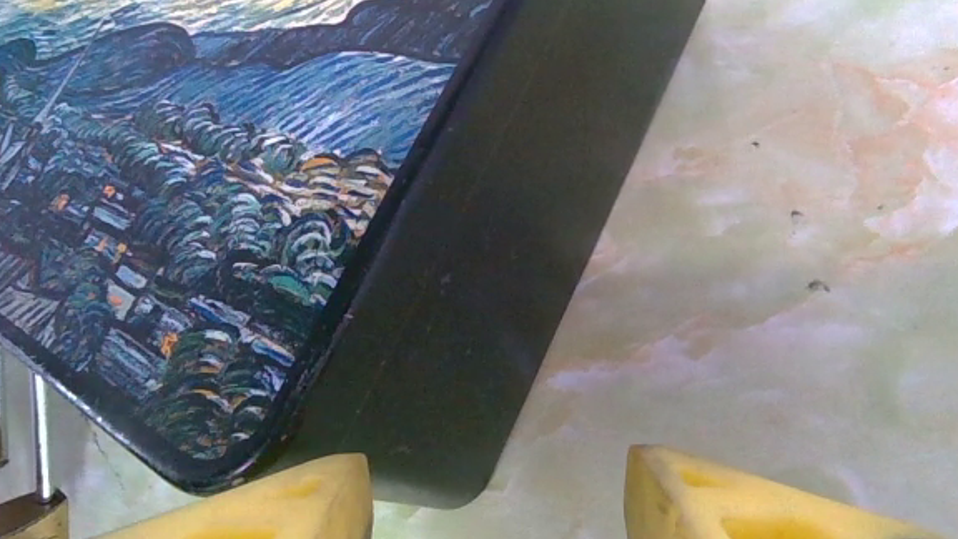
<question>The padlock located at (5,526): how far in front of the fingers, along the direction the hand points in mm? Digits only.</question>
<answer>53</answer>
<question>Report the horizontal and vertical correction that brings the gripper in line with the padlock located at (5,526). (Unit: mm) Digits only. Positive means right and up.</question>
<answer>[-130, -72]</answer>
